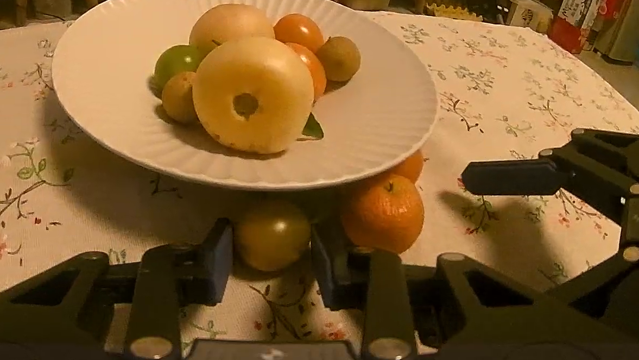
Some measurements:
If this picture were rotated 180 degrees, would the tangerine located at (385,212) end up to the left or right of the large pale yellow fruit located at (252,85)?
left
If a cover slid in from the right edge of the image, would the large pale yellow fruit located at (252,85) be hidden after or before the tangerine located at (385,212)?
after
